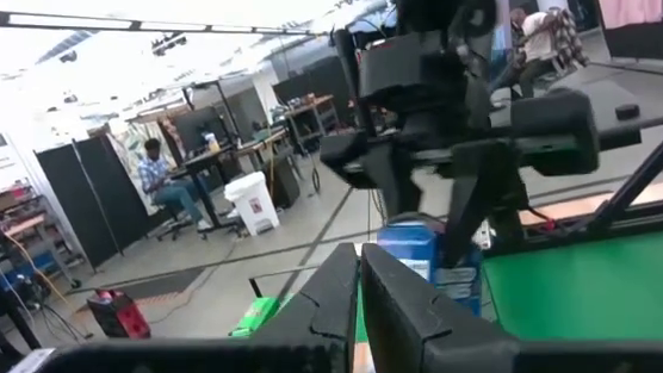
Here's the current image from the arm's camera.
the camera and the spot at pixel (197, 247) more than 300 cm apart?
yes
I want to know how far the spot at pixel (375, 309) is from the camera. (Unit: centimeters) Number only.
8.4
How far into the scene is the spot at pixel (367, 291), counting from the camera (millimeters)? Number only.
90
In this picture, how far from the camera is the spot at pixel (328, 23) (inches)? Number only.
211.4
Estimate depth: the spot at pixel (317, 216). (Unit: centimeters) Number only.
409.8
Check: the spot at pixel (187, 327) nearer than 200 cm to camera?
no
